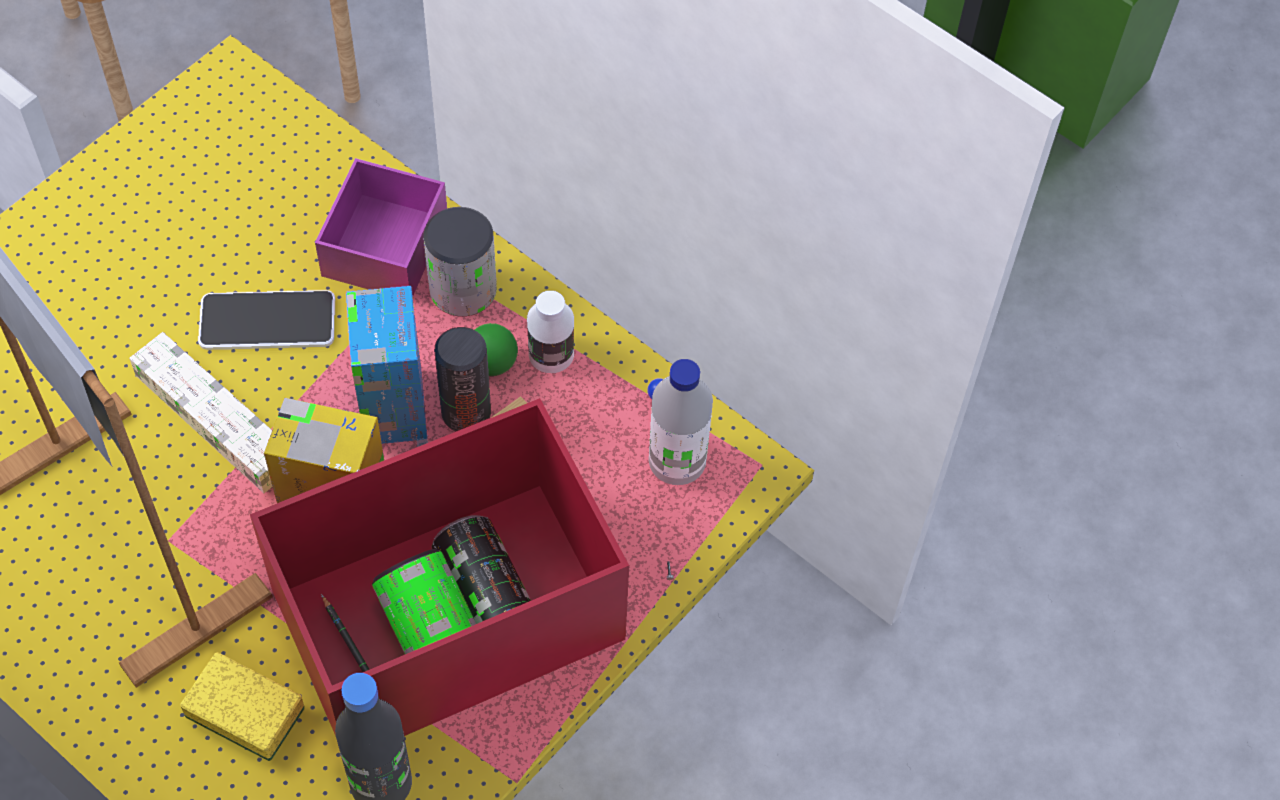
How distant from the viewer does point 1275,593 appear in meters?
3.124

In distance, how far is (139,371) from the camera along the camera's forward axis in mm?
2177

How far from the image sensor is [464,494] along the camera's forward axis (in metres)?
2.083

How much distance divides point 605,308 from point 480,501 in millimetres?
945

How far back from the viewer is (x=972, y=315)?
236.8 cm

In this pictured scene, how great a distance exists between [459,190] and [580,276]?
244 mm

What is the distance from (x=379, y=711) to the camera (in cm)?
181.4

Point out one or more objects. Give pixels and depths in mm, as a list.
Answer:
- pen (345, 635): 2026 mm
- box (205, 407): 2142 mm

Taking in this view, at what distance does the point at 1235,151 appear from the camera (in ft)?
11.658

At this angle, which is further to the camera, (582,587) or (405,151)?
(405,151)

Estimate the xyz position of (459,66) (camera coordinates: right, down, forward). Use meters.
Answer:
(-0.248, -0.458, 2.821)

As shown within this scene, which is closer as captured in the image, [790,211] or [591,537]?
[591,537]

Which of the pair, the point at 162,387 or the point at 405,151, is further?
the point at 405,151

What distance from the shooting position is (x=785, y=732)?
2.989 meters

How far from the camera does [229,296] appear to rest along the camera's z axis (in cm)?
224.8

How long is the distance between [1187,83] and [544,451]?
1995mm

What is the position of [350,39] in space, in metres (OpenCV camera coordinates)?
(-0.482, -0.601, 3.423)

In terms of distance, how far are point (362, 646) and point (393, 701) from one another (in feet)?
0.451
